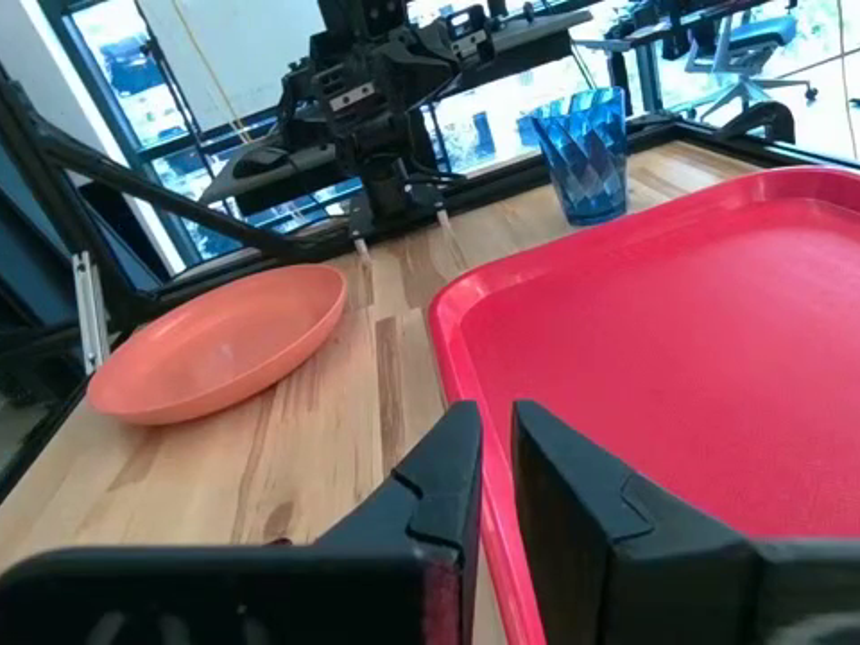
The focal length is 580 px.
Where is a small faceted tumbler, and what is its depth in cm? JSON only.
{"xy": [579, 124], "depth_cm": 54.5}
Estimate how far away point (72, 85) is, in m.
3.053
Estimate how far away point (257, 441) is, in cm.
42.6
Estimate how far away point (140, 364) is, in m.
0.581
